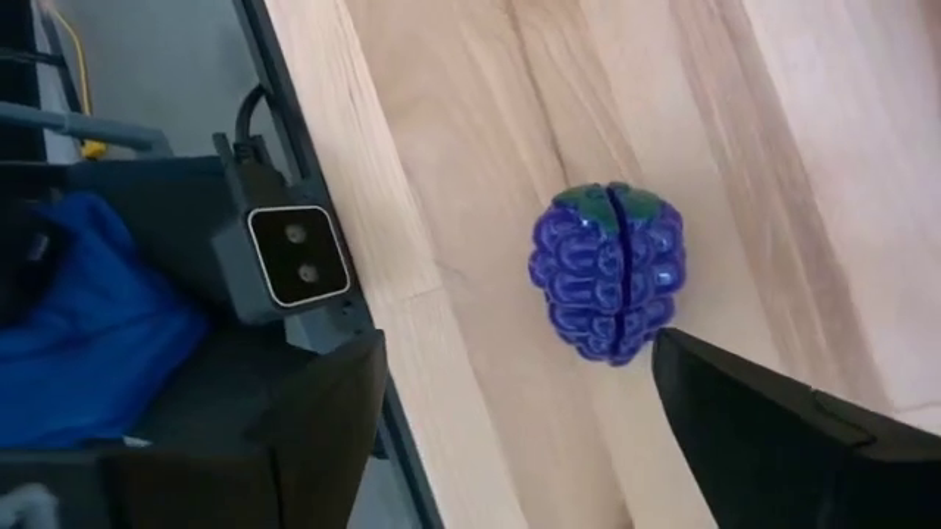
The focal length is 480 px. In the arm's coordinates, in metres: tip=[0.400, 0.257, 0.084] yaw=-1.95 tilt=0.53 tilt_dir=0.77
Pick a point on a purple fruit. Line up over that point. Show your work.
Purple fruit: pixel (609, 254)
Where the gripper would land: (571, 310)
Gap right in the picture ≈ 0.011 m
Gap up in the picture ≈ 0.017 m
Picture right, in the arm's axes = (cos(yaw), sin(yaw)) = (cos(-1.95), sin(-1.95)) = (-0.370, -0.929)
Picture up, in the arm's axes = (-sin(yaw), cos(yaw)) = (0.929, -0.370)
Move = gap right × picture right + gap up × picture up = 0.011 × (-0.370, -0.929) + 0.017 × (0.929, -0.370) = (0.012, -0.017) m
Goal = tip + move = (0.400, 0.257) + (0.012, -0.017) = (0.412, 0.240) m
Length of the move = √(0.012² + (-0.017)²) = 0.021 m
Lined up to begin with (within 0.02 m)? 0.021 ≥ 0.02, so no
